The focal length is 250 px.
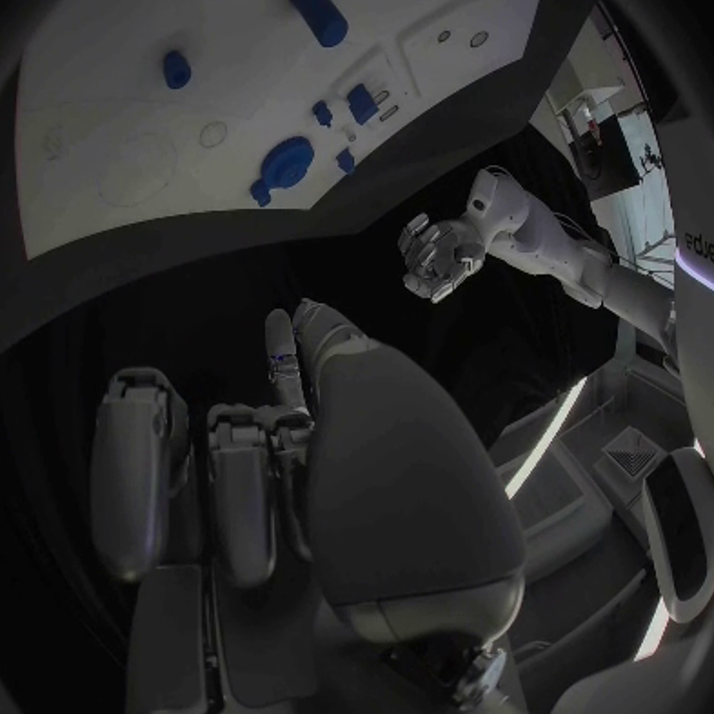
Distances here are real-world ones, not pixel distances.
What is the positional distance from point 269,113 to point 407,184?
517 millimetres

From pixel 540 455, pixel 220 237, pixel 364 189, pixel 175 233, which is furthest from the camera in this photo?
pixel 540 455

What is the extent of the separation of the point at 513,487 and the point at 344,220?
5.664 ft

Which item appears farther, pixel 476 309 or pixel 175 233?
pixel 476 309

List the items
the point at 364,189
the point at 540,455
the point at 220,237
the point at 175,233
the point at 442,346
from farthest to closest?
the point at 540,455 > the point at 442,346 > the point at 364,189 > the point at 220,237 > the point at 175,233

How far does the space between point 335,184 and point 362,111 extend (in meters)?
0.212

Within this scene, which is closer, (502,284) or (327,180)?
(327,180)

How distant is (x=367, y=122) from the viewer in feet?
0.787

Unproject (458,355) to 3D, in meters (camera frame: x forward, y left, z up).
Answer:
(1.014, -0.441, 0.011)

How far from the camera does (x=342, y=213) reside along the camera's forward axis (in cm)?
53.9

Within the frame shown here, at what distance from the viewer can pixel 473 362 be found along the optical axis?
1.028m

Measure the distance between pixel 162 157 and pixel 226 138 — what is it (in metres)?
0.054

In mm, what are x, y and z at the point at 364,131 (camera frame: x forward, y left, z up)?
(261, -13, 227)

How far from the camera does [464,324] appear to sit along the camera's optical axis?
1.002 meters

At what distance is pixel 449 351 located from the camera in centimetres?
100.7

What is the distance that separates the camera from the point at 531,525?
1707 mm

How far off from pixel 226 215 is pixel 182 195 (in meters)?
0.088

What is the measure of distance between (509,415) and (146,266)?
144.8 centimetres

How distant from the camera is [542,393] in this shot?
109.3cm

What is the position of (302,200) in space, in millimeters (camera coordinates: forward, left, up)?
(357, 83, 202)

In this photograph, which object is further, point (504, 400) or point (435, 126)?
point (504, 400)

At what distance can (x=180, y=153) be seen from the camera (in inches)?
5.22

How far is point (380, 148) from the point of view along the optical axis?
330 mm
